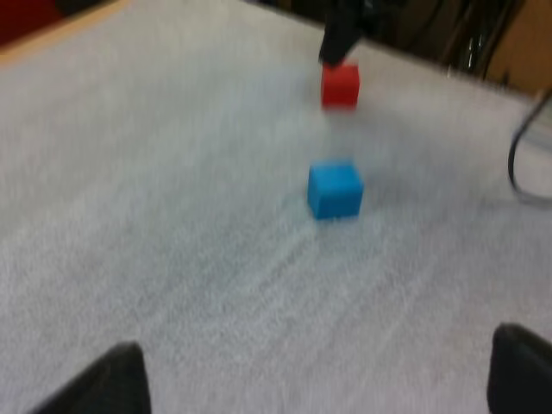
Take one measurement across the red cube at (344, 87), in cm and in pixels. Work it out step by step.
Actual size ≈ 4.0 cm
Edges: (322, 87), (359, 87)
Apparent size = 359 - 322 = 37 px
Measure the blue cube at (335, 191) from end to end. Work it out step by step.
Actual size ≈ 4.8 cm
Edges: (332, 162), (338, 217)
Apparent size = √((338 - 332)² + (217 - 162)²) = 55 px
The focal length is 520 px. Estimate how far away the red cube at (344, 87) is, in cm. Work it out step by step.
Depth = focal length × actual size / apparent size = 520 × 4.0 / 37 = 56.2 cm
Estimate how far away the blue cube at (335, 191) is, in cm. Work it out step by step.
Depth = focal length × actual size / apparent size = 520 × 4.8 / 55 = 45.4 cm
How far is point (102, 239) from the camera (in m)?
0.432
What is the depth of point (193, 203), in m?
0.468
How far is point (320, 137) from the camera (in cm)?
54.4
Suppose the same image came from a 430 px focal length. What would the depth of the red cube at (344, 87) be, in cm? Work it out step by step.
Depth = focal length × actual size / apparent size = 430 × 4.0 / 37 = 46.5 cm
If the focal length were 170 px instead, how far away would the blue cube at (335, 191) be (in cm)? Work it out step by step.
Depth = focal length × actual size / apparent size = 170 × 4.8 / 55 = 14.8 cm
